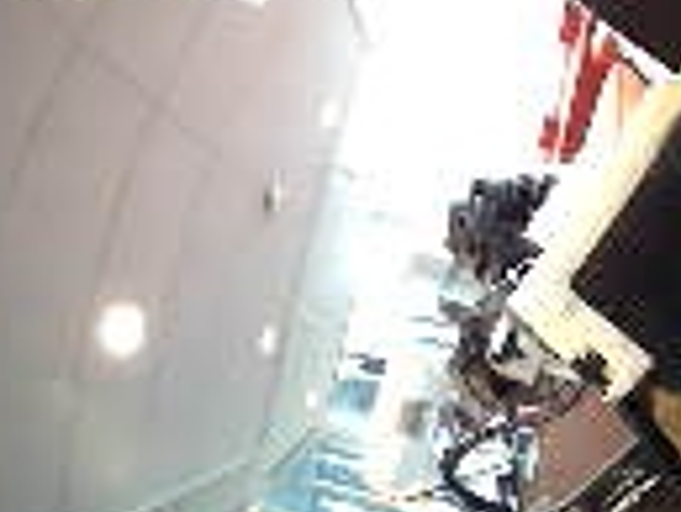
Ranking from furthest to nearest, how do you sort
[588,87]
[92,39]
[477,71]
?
[477,71], [588,87], [92,39]

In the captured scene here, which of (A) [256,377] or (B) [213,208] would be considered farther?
(A) [256,377]

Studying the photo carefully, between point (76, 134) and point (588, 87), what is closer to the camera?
point (76, 134)

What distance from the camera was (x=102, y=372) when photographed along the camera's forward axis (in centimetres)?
184.4

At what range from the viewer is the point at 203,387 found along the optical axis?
8.712ft

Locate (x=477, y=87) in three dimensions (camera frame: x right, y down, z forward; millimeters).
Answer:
(1538, -1975, 4193)

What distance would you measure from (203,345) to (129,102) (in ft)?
5.14

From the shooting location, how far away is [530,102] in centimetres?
411.2

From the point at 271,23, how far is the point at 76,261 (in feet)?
6.64

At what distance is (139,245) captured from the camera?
198.7 cm

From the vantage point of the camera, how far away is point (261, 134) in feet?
9.25

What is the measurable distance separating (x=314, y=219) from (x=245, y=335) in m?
1.30

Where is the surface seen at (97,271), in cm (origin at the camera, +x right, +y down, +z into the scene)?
(-114.5, 7.8, 176.2)

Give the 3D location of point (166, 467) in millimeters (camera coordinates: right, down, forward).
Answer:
(-1160, 1337, 2337)

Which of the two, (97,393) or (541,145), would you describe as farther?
(541,145)

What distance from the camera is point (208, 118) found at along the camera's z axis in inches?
89.74

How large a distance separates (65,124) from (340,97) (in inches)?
111.86

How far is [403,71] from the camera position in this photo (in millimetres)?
4332

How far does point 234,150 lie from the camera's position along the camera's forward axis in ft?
8.47

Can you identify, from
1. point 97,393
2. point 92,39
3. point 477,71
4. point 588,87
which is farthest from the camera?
point 477,71

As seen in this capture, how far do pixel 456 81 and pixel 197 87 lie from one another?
3173mm

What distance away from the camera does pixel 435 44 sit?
13.310 ft

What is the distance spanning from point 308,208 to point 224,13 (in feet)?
6.21
